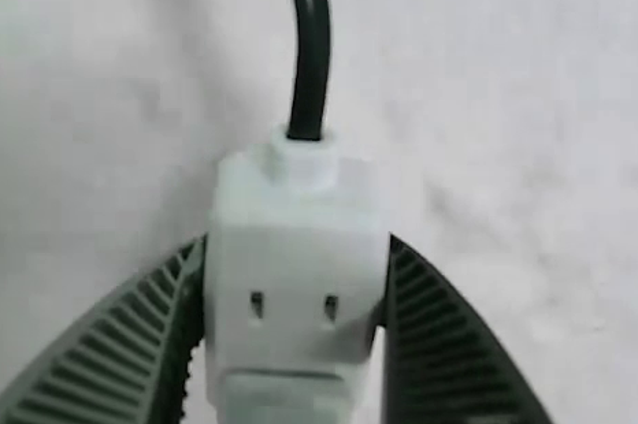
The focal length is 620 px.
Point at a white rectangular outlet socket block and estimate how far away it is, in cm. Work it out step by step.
Pixel: (299, 231)
Opposite edges: (205, 274), (384, 286)
Size in the image = √((384 − 205)² + (286 − 274)²) = 179 px
True size ≈ 3.0 cm
Distance = focal length × true size / size in the image = 620 × 3.0 / 179 = 10.4 cm
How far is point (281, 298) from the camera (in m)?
0.103
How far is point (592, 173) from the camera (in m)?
0.129
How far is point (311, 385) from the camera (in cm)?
10.6
